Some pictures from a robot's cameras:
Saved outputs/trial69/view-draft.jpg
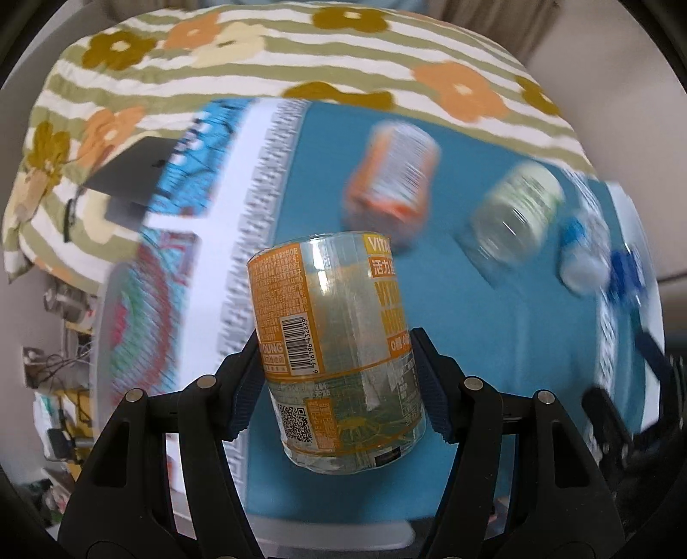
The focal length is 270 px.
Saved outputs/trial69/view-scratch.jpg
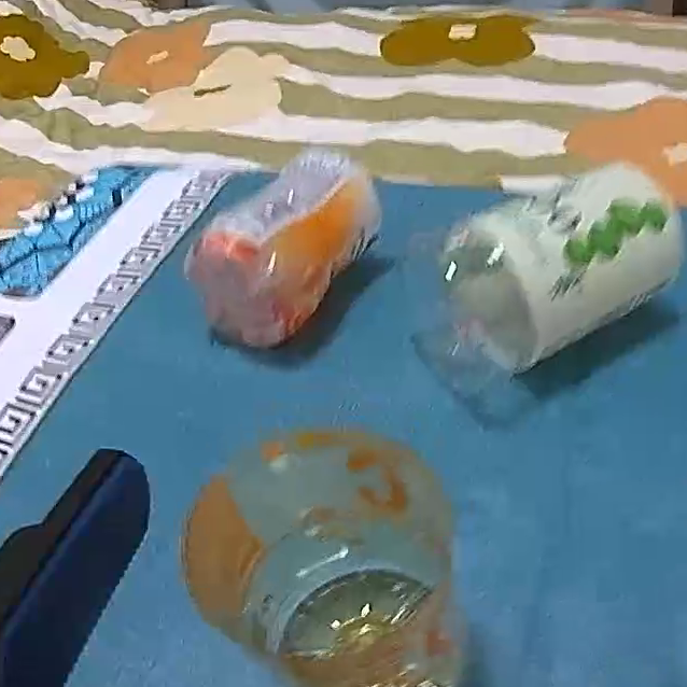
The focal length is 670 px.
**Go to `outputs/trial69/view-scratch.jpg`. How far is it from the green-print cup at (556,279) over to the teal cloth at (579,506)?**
0.083 meters

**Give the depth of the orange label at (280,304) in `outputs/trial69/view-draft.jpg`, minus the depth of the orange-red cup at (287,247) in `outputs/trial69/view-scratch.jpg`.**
-0.191 meters

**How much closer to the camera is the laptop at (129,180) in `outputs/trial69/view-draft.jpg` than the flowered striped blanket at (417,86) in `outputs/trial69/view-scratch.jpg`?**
0.620 meters

